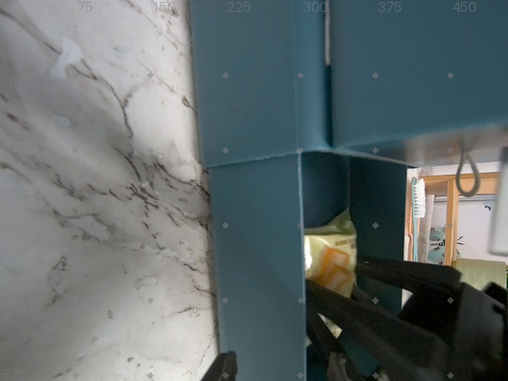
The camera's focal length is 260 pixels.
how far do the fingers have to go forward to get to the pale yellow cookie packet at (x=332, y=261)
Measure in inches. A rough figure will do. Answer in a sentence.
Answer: For the fingertips to be even with the pale yellow cookie packet at (x=332, y=261), the arm must advance 3 in.
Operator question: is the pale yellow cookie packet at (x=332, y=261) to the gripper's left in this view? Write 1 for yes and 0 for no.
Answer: 0
